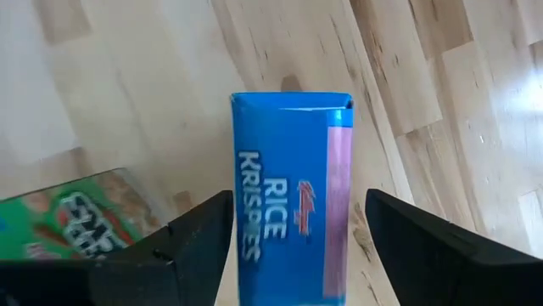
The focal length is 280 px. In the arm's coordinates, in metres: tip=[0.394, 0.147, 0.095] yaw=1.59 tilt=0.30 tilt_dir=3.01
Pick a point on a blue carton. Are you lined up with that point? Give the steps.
Blue carton: at (293, 126)
Where the gripper would land: (303, 200)
Error right in the image ≈ -0.006 m
Error up in the image ≈ 0.028 m
Image right, in the arm's axes = (cos(yaw), sin(yaw)) = (cos(1.59), sin(1.59)) = (-0.019, 1.000)
Image up, in the arm's axes = (-sin(yaw), cos(yaw)) = (-1.000, -0.019)
Move = error right * image right + error up * image up = -0.006 * (-0.019, 1.000) + 0.028 * (-1.000, -0.019) = (-0.028, -0.007) m
Target = tip + move = (0.394, 0.147) + (-0.028, -0.007) = (0.366, 0.140) m
Distance to move = sqrt((-0.028)^2 + (-0.007)^2) = 0.029 m
Lined up (within 0.02 m)? 0.029 >= 0.02, so no
